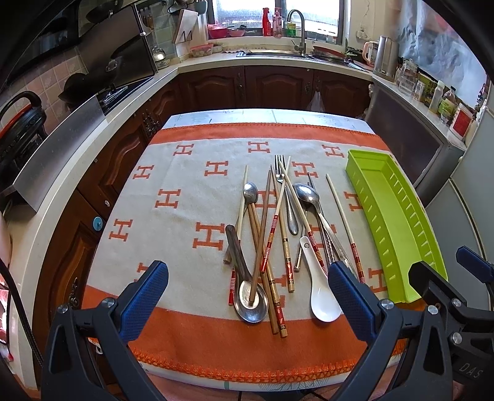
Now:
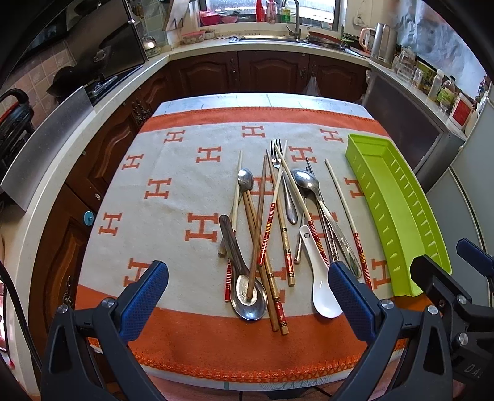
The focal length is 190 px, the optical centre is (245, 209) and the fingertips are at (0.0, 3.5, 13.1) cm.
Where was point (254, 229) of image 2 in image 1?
[257, 239]
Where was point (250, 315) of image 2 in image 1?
[252, 318]
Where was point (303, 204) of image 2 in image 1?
[304, 216]
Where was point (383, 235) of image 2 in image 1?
[380, 246]
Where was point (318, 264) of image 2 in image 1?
[316, 272]
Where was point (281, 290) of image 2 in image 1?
[281, 296]
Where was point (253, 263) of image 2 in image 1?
[256, 270]
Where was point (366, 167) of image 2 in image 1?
[365, 181]
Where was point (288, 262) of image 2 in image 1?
[288, 270]
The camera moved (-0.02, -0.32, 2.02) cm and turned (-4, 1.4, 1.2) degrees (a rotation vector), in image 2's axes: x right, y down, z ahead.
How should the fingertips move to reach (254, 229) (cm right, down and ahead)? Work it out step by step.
Match in image 1: (257, 239)
Lens distortion: small
With the camera's turn undone = (257, 239) rotated by (4, -1.4, -1.2) degrees = (253, 225)
Parallax in y = 225 - 229 = -4 px, too small to triangulate
Estimated depth ≈ 25.4 cm
Right of the camera = (x - centre x) × depth / focal length = (254 - 245) × 25.4 / 190 = 1.2 cm
Down from the camera = (y - centre y) × depth / focal length = (229 - 209) × 25.4 / 190 = 2.7 cm
Offset = (right, down, depth) - fingertips = (1.2, 2.7, 25.4) - (0.0, 3.5, 13.1) = (1.2, -0.8, 12.3) cm
If I closed now, would that point be between the fingertips? no
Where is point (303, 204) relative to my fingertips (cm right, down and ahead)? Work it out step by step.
Match in image 1: (304, 216)
Lens distortion: small
With the camera's turn undone = (304, 216) rotated by (4, -1.4, -1.2) degrees = (299, 202)
Parallax in x = 299 - 303 = -4 px, too small to triangulate
Estimated depth ≈ 26.1 cm
Right of the camera ≈ 8.3 cm
Down from the camera ≈ -0.7 cm
Offset = (right, down, depth) - fingertips = (8.3, -0.7, 26.1) - (0.0, 3.5, 13.1) = (8.3, -4.2, 13.0) cm
If I closed now, would that point be between the fingertips? no
